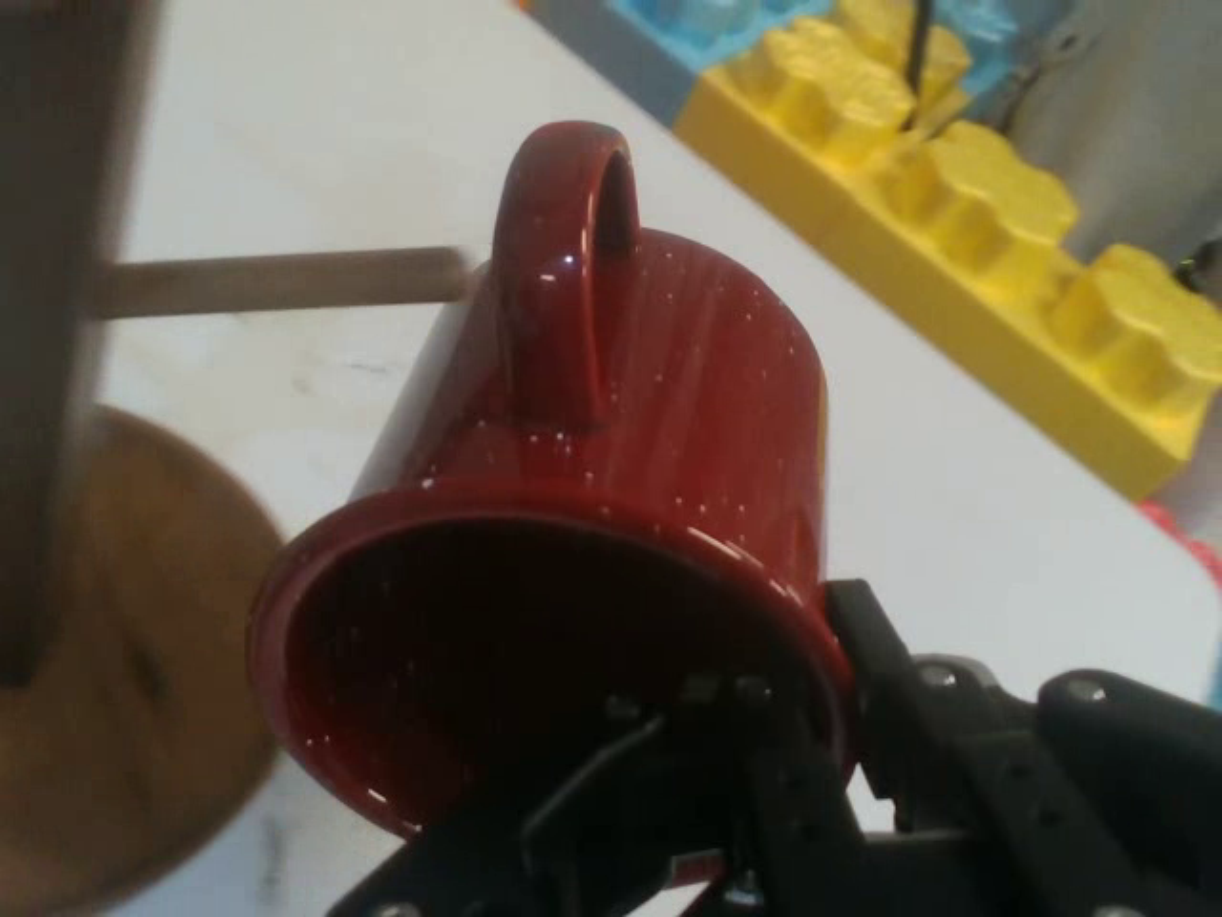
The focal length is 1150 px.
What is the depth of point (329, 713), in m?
0.18
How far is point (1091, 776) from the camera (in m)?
0.14
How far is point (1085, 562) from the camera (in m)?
0.51
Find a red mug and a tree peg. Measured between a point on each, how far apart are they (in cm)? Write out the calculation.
Red mug: at (594, 554), depth ≈ 21.5 cm
Tree peg: at (270, 285), depth ≈ 19.9 cm
Difference across the image ≈ 7.3 cm
Depth difference = 21.5 − 19.9 = 1.6 cm
Straight-line distance = √(difference across the image² + depth difference²) = √(7.3² + 1.6²) = 7.5 cm
